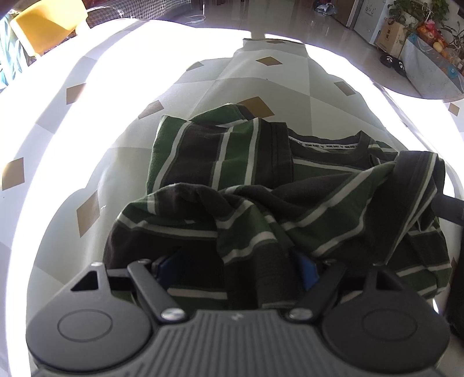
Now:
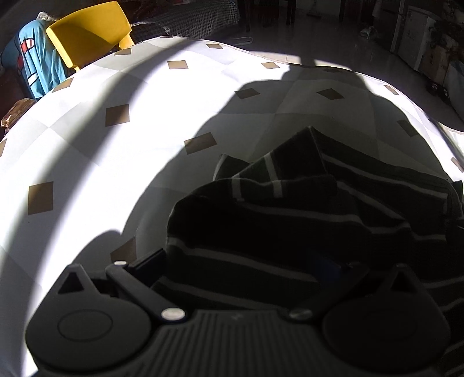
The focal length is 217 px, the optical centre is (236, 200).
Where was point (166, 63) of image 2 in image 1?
[119, 44]
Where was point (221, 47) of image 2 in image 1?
[171, 26]
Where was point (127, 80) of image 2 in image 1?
[84, 62]
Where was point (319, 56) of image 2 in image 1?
[271, 31]
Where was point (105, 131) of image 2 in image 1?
[66, 108]
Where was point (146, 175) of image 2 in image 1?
[103, 140]
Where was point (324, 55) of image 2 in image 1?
[277, 30]
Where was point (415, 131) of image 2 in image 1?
[353, 91]
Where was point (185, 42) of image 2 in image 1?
[138, 24]
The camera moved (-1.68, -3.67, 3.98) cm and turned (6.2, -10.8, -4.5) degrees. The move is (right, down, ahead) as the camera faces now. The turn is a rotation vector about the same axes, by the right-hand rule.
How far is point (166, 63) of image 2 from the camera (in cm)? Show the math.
In image 1: (119, 44)
Lens distortion: too large to triangulate
Depth ≈ 38.7 cm
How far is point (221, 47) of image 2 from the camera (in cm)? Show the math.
In image 1: (171, 26)
Lens distortion: too large to triangulate
Depth ≈ 49.8 cm
